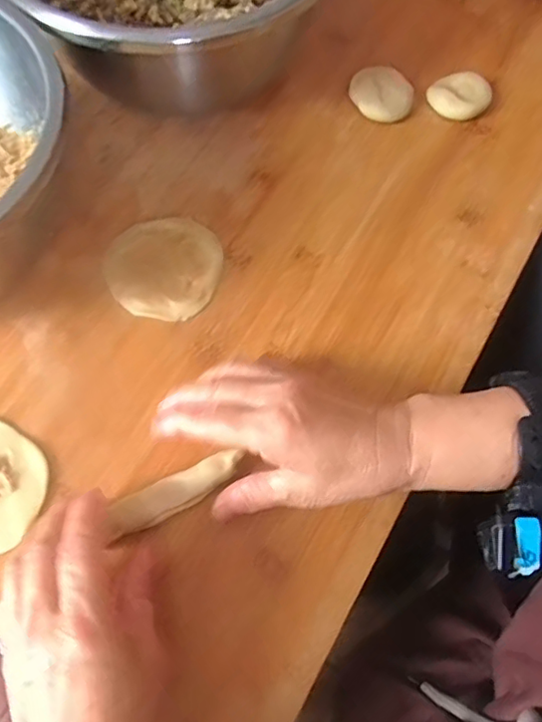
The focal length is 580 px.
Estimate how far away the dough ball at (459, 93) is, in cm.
46.4
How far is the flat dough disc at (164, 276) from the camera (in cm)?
40.1
